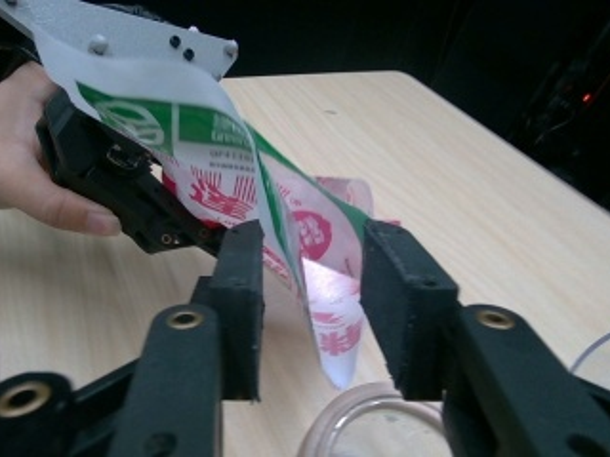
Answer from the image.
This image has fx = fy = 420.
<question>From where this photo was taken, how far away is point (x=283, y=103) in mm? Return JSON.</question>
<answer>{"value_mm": 533}</answer>
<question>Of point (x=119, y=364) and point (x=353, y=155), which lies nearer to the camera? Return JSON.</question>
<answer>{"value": "point (x=119, y=364)"}</answer>
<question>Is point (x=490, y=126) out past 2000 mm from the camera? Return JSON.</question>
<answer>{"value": false}</answer>
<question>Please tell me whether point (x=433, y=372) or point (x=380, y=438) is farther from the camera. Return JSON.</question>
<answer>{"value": "point (x=380, y=438)"}</answer>
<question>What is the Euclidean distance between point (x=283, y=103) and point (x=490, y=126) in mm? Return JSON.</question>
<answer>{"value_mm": 1304}</answer>
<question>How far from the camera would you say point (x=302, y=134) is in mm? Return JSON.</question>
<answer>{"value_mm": 487}</answer>
